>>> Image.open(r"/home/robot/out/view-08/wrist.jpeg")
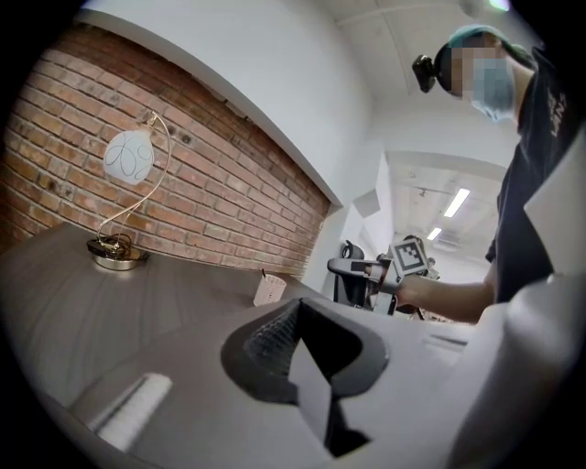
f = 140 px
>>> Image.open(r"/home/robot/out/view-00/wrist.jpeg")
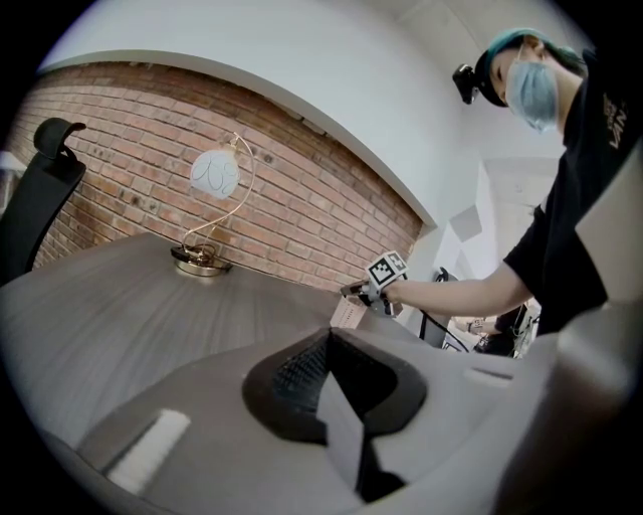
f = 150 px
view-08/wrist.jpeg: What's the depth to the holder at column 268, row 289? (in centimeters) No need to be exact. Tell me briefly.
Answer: It's roughly 41 cm from the lens.
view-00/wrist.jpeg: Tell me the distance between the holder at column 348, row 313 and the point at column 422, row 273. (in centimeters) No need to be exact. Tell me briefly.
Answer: The distance is about 75 cm.
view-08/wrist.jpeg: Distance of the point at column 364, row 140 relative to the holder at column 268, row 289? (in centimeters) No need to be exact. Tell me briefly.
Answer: Straight line: 154 cm.
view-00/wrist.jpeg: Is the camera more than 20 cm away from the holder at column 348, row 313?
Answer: yes
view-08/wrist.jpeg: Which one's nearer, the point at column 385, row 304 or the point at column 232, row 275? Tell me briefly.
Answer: That would be the point at column 385, row 304.
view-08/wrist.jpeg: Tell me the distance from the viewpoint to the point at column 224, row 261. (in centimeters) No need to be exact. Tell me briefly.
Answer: Looks like 62 cm.
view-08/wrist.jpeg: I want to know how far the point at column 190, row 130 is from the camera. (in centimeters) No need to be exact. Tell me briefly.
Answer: It's roughly 38 cm from the lens.
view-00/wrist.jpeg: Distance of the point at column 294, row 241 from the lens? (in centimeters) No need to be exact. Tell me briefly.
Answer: It's roughly 65 cm from the lens.
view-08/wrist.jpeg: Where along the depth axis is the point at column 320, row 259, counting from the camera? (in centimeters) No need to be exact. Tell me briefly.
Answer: Its depth is about 108 cm.
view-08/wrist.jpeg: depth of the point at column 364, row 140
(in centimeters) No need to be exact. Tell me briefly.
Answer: 114 cm.
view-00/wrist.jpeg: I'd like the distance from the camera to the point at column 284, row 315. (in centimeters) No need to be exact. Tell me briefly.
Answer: Approximately 39 cm.
